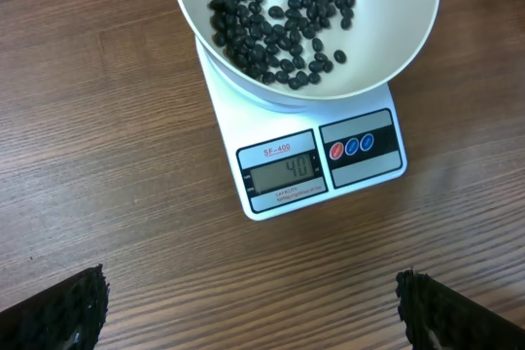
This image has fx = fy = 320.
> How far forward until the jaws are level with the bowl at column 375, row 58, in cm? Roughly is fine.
17
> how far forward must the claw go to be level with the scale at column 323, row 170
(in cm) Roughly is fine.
17
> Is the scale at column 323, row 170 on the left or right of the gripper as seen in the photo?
right
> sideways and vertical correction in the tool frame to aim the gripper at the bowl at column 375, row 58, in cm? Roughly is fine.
right by 8 / up by 5
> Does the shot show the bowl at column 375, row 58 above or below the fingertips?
above
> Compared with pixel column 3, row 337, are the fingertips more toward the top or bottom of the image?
top
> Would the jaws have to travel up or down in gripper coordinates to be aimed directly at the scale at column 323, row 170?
down
